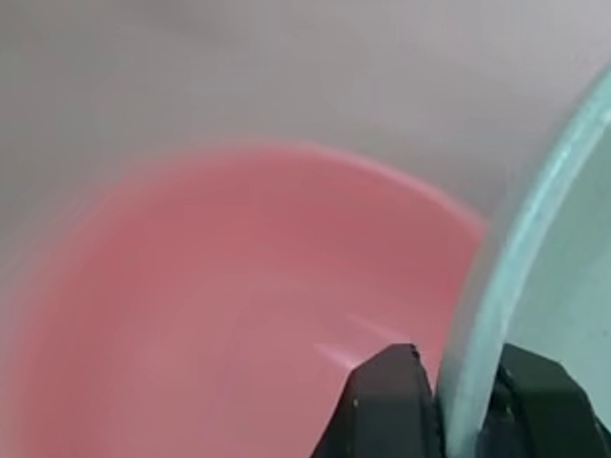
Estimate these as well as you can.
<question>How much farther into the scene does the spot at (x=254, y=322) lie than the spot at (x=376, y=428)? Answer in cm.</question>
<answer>17.5 cm</answer>
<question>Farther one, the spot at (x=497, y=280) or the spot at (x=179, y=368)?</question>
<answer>the spot at (x=179, y=368)</answer>
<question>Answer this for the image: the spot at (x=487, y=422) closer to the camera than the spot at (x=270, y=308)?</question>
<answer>yes</answer>
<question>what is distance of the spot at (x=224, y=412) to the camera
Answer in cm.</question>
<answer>22.7 cm</answer>
